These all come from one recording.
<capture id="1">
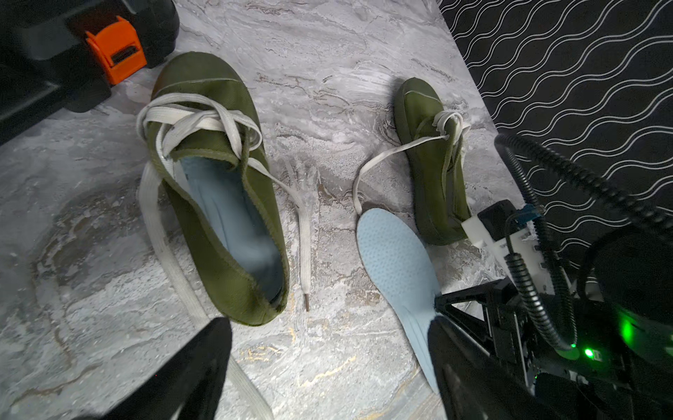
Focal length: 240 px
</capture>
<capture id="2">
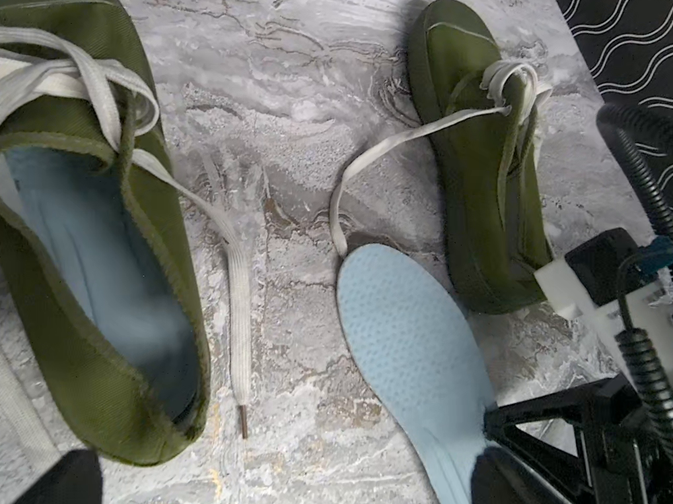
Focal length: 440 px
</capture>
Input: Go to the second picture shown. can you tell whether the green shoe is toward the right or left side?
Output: Left.
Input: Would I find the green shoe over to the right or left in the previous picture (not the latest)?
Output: Left.
